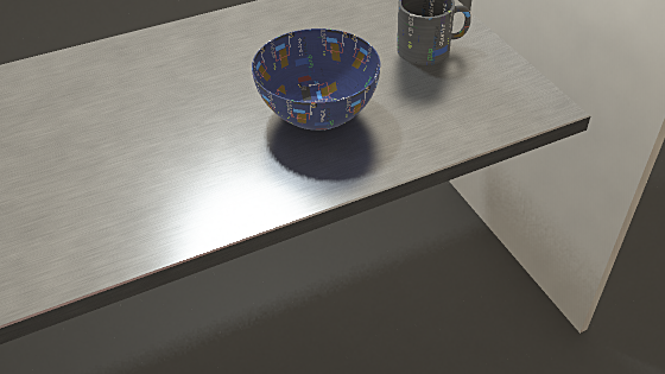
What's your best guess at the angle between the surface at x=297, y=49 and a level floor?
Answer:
73 degrees.
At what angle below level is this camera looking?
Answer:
43 degrees.
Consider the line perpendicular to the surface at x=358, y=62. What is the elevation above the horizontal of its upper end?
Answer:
24 degrees.
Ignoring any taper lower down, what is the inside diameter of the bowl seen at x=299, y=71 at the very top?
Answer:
17.5 cm.
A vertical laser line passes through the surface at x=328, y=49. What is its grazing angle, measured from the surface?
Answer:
20 degrees.
